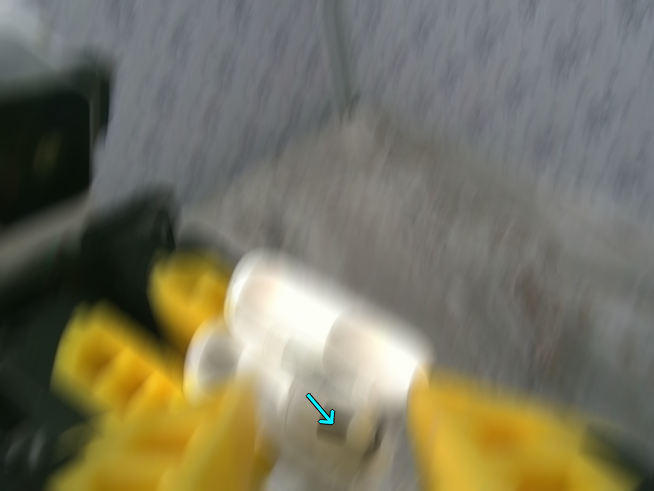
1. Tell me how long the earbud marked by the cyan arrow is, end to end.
2 centimetres
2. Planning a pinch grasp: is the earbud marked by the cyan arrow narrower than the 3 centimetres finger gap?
Yep
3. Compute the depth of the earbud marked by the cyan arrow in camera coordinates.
10 centimetres
